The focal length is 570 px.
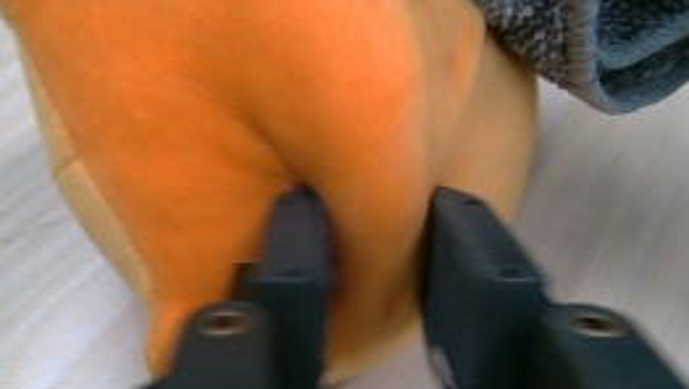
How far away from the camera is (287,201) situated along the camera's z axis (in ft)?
0.316

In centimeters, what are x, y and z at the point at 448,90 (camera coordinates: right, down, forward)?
(1.9, -1.9, 10.5)

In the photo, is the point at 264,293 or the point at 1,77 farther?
the point at 1,77

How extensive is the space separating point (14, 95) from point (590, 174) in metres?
0.218

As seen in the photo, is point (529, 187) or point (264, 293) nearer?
point (264, 293)

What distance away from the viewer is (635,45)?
0.127 m

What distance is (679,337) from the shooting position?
0.181 meters

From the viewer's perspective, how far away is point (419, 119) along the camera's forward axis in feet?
0.301

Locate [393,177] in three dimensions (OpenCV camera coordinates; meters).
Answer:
(0.008, -0.003, 0.092)

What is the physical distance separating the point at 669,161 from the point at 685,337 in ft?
0.259

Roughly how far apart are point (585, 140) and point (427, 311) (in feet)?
0.524

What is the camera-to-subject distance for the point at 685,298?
0.626 feet

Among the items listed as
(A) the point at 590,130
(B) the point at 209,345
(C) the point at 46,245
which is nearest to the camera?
(B) the point at 209,345

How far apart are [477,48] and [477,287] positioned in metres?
0.064

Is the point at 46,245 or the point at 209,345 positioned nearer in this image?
the point at 209,345

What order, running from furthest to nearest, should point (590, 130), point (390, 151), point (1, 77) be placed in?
1. point (590, 130)
2. point (1, 77)
3. point (390, 151)

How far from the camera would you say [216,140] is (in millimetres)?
95

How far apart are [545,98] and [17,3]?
0.681 feet

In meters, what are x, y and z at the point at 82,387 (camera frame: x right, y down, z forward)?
(-0.070, 0.052, 0.148)

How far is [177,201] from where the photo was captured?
0.097 metres

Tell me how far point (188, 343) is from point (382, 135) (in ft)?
0.139

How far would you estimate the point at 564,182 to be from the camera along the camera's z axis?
0.709 ft

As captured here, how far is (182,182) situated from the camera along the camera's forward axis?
0.096 metres
